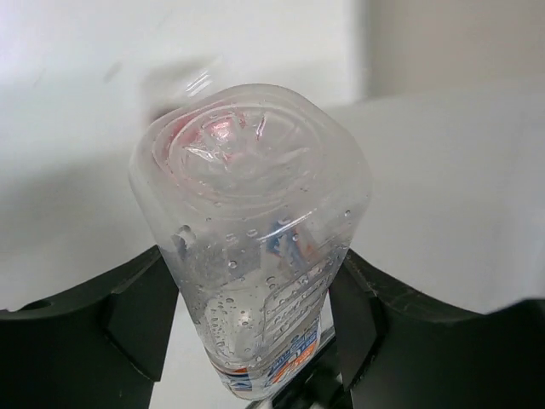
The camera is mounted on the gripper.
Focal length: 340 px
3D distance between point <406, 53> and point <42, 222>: 56.1 centimeters
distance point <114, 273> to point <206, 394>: 42.3 centimeters
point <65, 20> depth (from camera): 27.5 centimeters
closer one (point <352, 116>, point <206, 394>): Point <206, 394>
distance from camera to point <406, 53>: 54.2 centimeters
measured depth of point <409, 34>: 52.8 centimeters
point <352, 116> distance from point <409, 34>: 15.9 centimeters
